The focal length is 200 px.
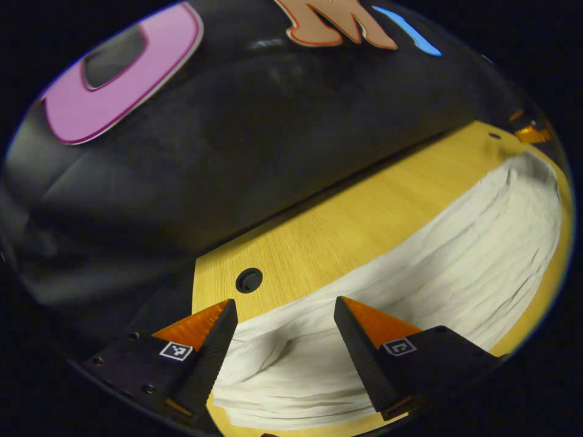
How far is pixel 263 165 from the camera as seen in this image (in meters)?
0.258

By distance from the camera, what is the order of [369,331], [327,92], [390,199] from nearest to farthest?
[369,331] < [327,92] < [390,199]

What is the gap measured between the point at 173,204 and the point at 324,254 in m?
0.249

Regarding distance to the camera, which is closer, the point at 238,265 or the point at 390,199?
the point at 390,199

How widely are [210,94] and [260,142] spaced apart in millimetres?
99

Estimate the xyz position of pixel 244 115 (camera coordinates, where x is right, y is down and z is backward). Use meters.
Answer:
(-0.056, -0.145, -0.202)

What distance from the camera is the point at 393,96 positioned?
0.696ft

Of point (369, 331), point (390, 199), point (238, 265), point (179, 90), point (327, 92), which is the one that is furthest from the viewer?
point (238, 265)

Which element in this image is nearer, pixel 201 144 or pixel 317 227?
pixel 201 144

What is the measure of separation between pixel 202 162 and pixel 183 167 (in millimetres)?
30

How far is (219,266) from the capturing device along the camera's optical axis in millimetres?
364

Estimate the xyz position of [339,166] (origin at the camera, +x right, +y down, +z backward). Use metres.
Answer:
(0.076, -0.094, -0.292)

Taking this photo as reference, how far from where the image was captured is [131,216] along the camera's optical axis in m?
0.243

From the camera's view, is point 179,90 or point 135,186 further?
point 135,186

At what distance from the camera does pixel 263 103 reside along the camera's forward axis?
19.8 centimetres

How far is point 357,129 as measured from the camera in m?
0.248

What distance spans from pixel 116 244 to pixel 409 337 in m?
0.447

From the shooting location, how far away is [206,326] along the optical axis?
0.095m

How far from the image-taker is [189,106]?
0.173 meters

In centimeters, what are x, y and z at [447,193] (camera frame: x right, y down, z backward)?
(25.2, -4.8, -23.7)

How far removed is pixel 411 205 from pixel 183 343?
32.7 centimetres

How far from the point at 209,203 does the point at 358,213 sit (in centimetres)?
23.6

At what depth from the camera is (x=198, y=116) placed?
187 millimetres
